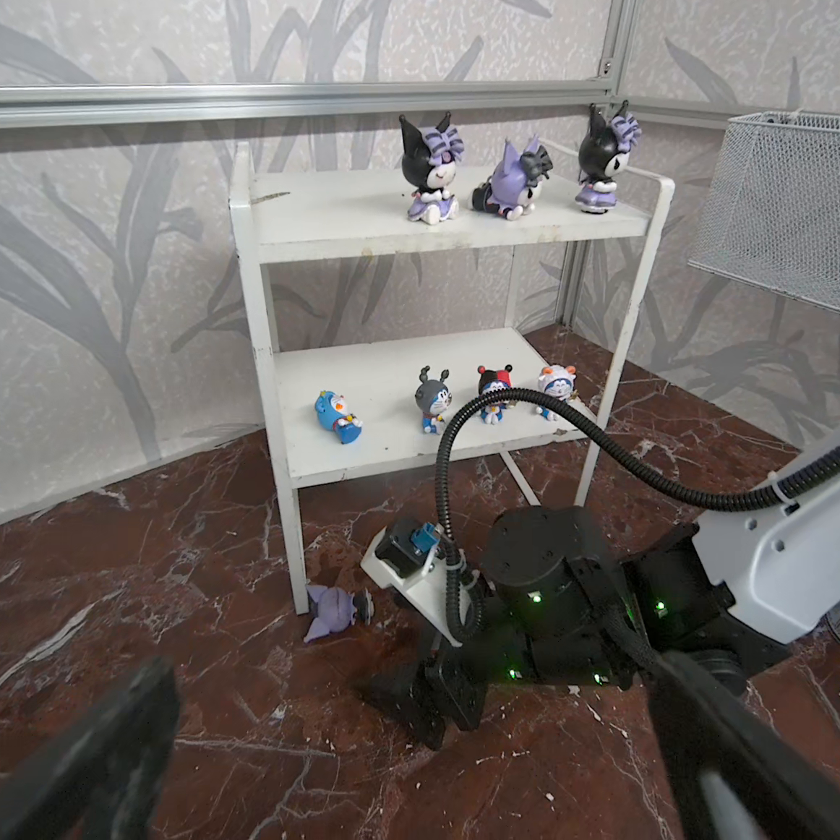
As the wrist camera sees it, which direction, right or left, brings the gripper toward contact with the purple plastic toy at pixel (607,142)?
Answer:
right
If the purple plastic toy at pixel (607,142) were nudged slightly to the right from the camera's view, would the purple plastic toy at pixel (607,142) and the blue-white toy at pixel (332,413) end up further apart or closer together?
Answer:
further apart
